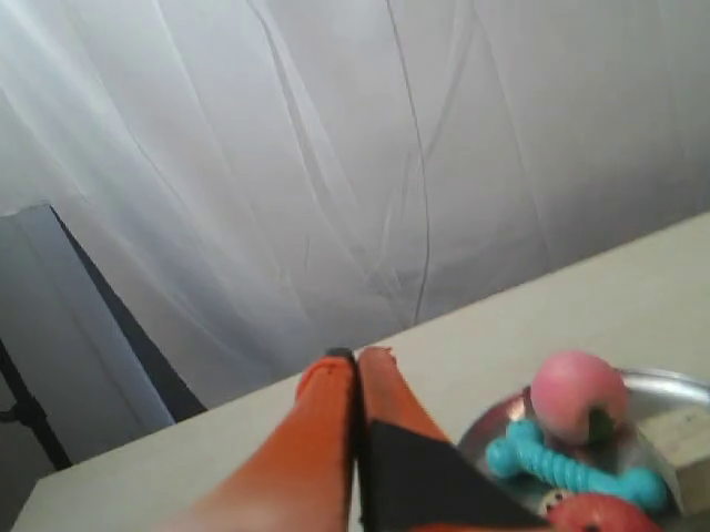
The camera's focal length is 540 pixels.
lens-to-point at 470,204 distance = 846 mm
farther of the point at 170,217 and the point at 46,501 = The point at 170,217
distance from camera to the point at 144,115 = 750 mm
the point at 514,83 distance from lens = 792 mm
